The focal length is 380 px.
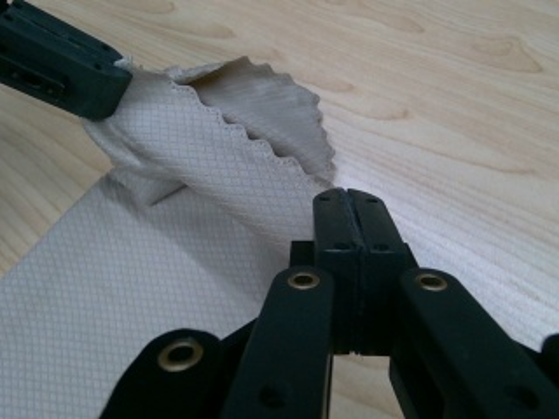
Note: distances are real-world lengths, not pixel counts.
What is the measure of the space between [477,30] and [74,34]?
0.200 m

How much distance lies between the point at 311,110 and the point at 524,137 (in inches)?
4.13

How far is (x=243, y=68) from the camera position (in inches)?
6.89

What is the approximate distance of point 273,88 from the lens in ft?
0.590

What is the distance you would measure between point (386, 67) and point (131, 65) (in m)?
0.130

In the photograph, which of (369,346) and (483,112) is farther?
(483,112)

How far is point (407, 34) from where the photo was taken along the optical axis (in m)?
0.212

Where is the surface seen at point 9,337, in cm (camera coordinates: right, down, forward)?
(-11.5, 5.5, 17.3)

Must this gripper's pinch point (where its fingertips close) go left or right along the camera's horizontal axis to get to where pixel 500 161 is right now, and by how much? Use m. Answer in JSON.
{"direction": "right", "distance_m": 0.085}

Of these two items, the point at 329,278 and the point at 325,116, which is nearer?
the point at 329,278

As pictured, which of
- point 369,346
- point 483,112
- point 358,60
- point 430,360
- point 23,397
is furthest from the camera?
point 358,60

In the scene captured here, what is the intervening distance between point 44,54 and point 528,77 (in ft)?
0.707

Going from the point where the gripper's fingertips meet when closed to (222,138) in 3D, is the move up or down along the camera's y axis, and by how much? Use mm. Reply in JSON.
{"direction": "up", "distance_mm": 29}

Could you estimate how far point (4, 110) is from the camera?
233 mm

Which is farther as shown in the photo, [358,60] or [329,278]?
[358,60]

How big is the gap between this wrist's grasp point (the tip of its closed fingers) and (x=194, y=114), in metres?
0.065

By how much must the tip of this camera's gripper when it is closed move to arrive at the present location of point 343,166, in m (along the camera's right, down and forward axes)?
(0.012, -0.027, 0.070)

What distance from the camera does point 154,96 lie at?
149 mm

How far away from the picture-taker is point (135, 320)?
16.7cm

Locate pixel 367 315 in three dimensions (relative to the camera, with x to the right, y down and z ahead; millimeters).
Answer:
(18, 21, 75)

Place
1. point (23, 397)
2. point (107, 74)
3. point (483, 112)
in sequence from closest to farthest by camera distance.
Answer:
1. point (107, 74)
2. point (23, 397)
3. point (483, 112)

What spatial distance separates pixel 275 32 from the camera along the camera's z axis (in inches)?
8.96

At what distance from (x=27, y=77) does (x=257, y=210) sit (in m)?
0.093

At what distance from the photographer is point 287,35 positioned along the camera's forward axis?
22.5cm

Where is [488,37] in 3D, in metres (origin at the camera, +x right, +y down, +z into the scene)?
(0.117, -0.097, 0.202)

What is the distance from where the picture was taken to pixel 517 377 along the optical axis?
0.046 metres

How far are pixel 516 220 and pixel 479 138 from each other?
0.045m
